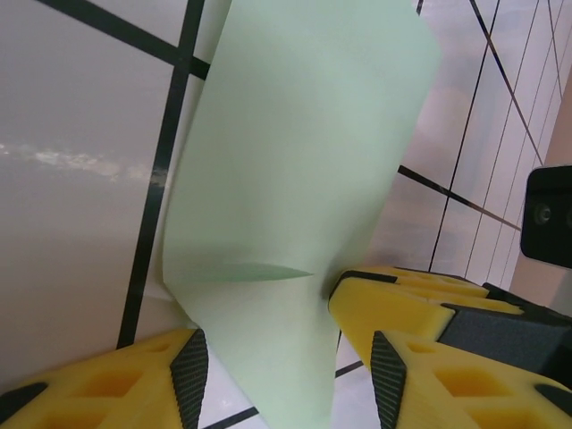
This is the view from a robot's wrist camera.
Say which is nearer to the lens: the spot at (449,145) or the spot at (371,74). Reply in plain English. The spot at (371,74) sits closer.
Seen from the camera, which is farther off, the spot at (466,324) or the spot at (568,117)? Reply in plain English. The more distant is the spot at (568,117).
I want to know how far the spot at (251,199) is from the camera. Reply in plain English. It's roughly 4.0 inches from the lens.
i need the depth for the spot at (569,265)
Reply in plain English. The camera is 5.5 inches from the spot at (569,265).
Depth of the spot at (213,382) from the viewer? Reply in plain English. Around 4.2 inches.
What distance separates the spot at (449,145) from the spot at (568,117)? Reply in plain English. Roughly 20.2 inches in a straight line.
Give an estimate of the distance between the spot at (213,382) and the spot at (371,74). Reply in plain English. 4.7 inches or so.
